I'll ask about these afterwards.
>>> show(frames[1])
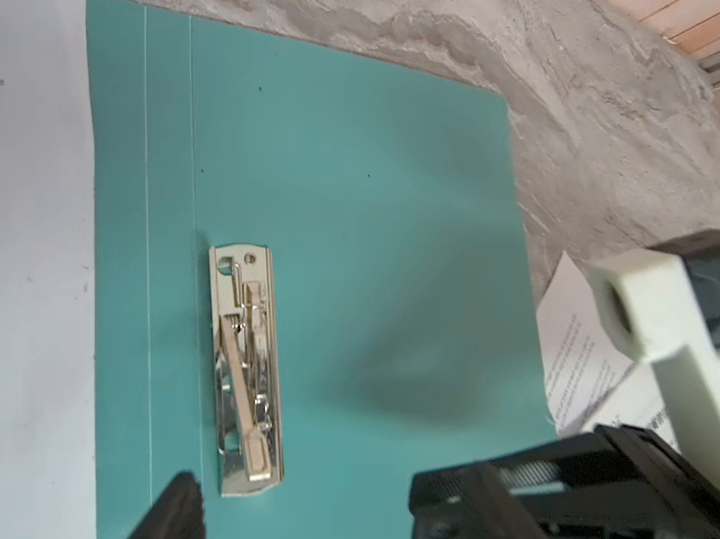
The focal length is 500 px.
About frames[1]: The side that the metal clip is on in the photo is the left.
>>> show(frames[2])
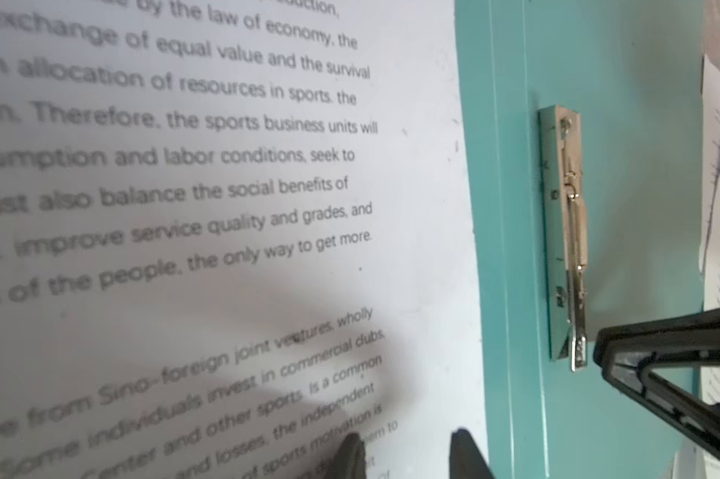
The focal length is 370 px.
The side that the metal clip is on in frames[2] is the right.
